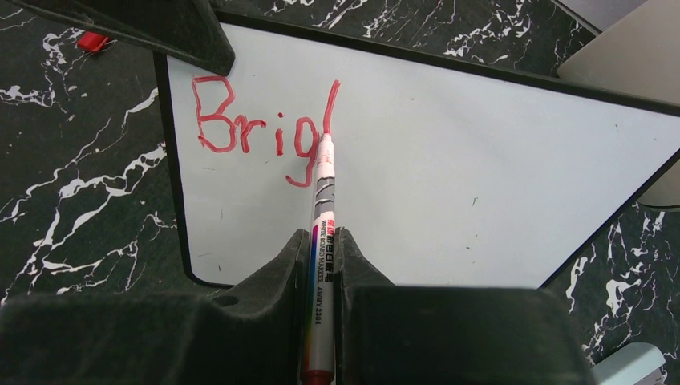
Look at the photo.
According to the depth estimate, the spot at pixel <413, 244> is 25.3 cm from the camera.
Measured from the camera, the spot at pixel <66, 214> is 28.8 cm away.
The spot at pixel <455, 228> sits 24.4 cm from the camera.
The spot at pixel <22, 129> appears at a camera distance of 29.4 cm.
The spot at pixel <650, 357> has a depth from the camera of 34.6 cm.
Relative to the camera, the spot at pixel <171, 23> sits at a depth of 13.9 cm.
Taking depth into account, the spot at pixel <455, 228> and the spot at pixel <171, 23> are 20.4 cm apart.
